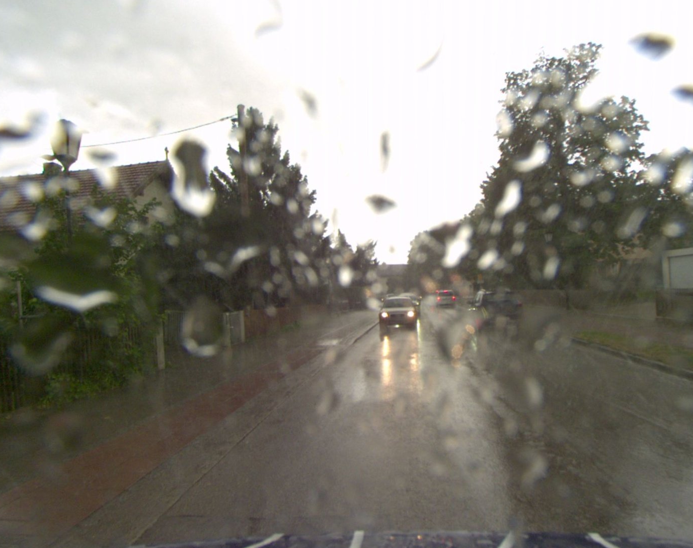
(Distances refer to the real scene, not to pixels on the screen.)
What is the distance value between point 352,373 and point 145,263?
8.15 metres

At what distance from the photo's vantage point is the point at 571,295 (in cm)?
2341

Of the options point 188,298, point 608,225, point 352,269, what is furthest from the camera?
point 352,269

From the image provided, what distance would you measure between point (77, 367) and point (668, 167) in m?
27.8

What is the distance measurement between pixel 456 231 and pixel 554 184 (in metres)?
32.5

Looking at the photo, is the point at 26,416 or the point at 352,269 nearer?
the point at 26,416

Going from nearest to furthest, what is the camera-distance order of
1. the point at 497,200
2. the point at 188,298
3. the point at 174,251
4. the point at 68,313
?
the point at 68,313
the point at 174,251
the point at 188,298
the point at 497,200

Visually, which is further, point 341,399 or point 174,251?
point 174,251

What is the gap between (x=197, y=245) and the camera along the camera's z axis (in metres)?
13.9

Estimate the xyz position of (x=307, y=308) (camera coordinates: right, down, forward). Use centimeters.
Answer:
(-198, 187, 2433)

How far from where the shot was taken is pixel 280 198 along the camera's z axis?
21861 mm

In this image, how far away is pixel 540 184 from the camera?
28766 millimetres

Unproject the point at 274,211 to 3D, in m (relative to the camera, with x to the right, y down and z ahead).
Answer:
(-3.41, -2.97, 22.45)

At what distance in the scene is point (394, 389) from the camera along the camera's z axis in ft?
25.5

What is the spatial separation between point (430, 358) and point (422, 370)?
1370 mm

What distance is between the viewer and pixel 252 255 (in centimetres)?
1524

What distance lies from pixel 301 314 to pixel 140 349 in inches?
552

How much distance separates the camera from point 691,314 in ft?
44.3

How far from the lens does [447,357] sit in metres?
11.5

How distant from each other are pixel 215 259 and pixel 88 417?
25.1 ft

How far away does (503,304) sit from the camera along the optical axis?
1577 centimetres

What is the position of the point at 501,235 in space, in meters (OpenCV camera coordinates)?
(11.47, -2.78, 33.58)

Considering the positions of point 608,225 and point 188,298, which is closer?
point 188,298
